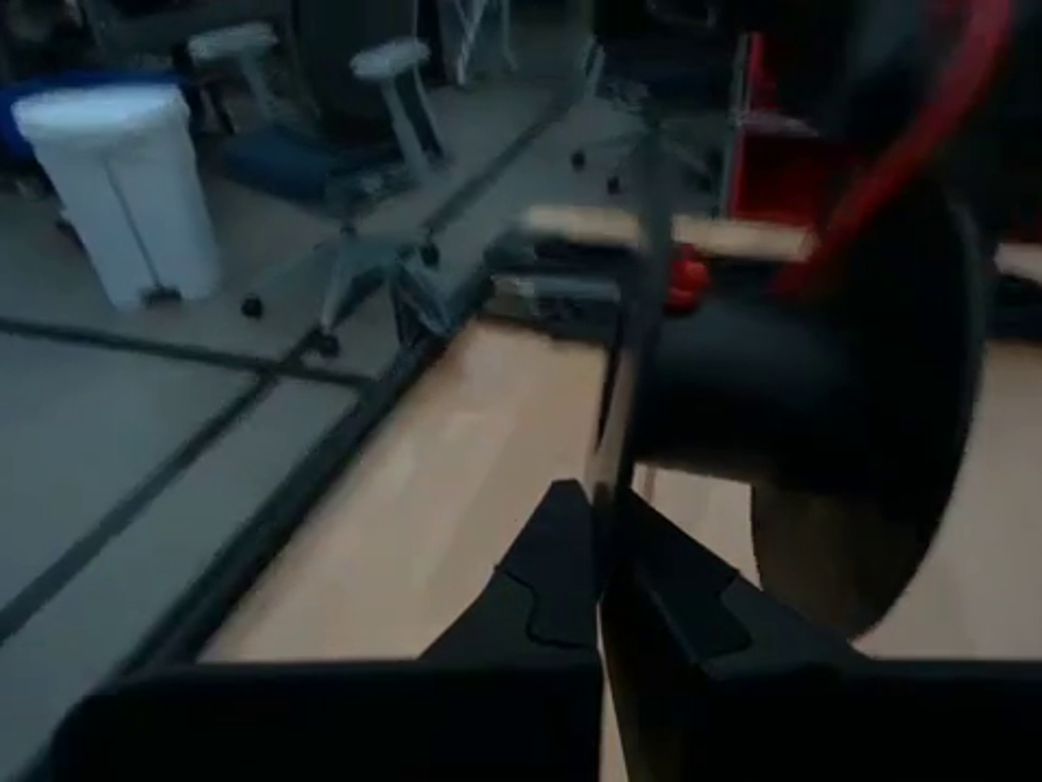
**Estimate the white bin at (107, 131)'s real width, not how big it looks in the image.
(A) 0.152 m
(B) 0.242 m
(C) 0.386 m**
(C) 0.386 m

